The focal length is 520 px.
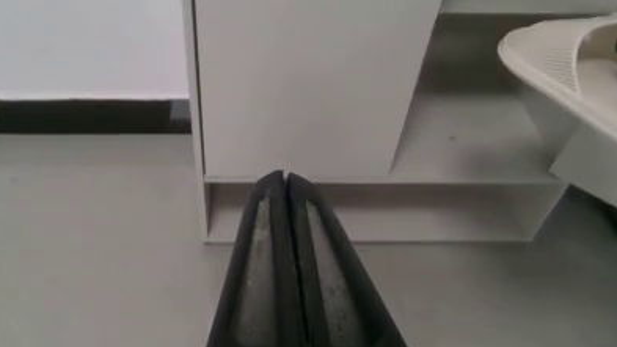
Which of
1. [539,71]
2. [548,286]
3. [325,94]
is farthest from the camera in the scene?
[548,286]

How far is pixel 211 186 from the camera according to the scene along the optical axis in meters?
0.813

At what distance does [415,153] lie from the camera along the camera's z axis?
2.564 feet

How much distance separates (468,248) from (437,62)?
1.055ft

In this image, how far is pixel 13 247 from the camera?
2.449 ft

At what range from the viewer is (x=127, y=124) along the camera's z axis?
0.946 meters

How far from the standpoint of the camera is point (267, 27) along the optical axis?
1.836 ft

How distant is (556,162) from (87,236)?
70.6 centimetres

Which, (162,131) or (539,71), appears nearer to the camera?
(539,71)

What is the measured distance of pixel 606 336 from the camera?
2.561 feet

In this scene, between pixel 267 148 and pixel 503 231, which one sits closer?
pixel 267 148

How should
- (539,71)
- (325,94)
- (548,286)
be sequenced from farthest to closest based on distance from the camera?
(548,286) > (325,94) > (539,71)

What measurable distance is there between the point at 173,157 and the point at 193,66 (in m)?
0.375

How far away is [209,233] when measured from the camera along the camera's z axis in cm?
79.6

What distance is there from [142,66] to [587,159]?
27.54 inches

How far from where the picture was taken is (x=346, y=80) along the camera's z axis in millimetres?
621

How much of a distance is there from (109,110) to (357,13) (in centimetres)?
55.4

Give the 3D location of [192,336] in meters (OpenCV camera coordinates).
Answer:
(-0.163, 0.228, 0.685)

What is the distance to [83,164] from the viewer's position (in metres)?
0.883

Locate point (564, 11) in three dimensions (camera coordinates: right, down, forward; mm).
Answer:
(288, -183, 638)

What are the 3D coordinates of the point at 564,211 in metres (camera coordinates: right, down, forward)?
(0.442, 0.068, 0.953)

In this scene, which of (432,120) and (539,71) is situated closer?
(539,71)

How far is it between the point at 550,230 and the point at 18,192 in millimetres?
909
